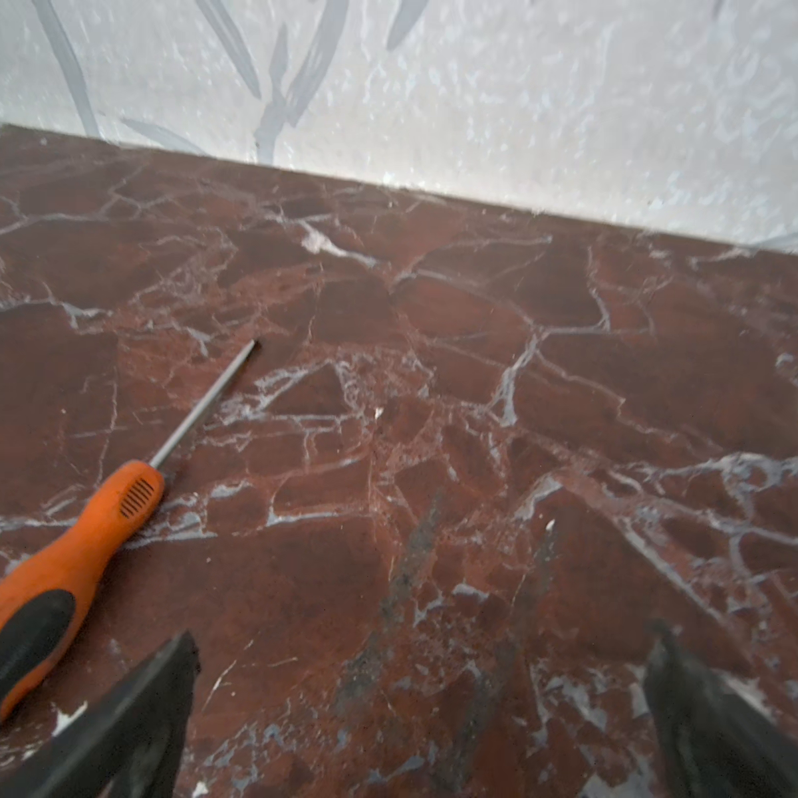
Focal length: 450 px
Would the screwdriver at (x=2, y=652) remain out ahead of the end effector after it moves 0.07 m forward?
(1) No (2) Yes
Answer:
(1)
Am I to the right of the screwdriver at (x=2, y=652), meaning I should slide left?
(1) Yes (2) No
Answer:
(1)
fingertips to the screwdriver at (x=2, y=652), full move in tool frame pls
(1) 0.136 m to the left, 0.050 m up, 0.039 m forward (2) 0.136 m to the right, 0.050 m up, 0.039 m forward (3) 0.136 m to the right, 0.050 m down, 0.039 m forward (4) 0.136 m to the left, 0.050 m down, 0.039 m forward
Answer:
(4)
